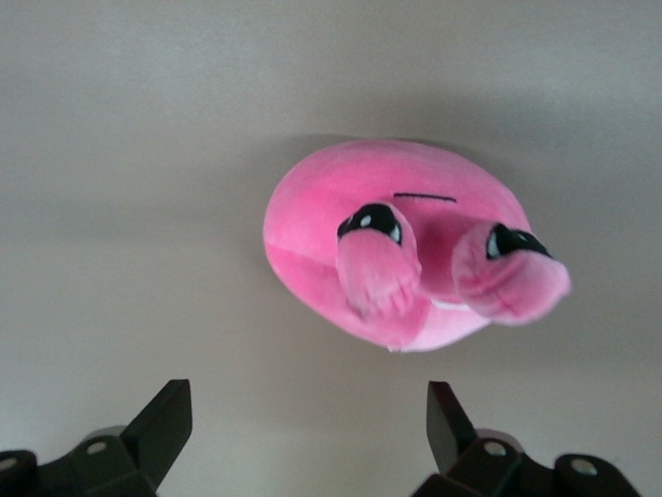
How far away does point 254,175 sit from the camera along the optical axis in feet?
1.11

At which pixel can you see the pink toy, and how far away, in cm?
(403, 244), 17.1 cm

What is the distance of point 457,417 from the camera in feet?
0.40

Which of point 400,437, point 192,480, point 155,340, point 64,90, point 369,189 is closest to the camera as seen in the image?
point 369,189

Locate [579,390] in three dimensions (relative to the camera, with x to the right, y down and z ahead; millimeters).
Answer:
(263, 148, 426)

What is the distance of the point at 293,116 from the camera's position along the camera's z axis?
1.045ft

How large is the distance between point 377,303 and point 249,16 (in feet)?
0.80

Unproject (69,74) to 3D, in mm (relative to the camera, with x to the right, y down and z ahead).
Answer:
(-204, -138, 307)

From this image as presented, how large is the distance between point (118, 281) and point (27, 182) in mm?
111

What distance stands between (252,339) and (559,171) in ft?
1.05

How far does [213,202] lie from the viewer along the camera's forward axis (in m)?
0.35

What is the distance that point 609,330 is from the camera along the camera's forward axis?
0.40m

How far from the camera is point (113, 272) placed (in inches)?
14.70

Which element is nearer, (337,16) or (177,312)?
(337,16)

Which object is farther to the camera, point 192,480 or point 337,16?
point 192,480

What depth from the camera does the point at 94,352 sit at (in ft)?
1.34

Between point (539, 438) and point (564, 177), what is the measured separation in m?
0.30

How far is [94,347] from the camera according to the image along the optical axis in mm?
407
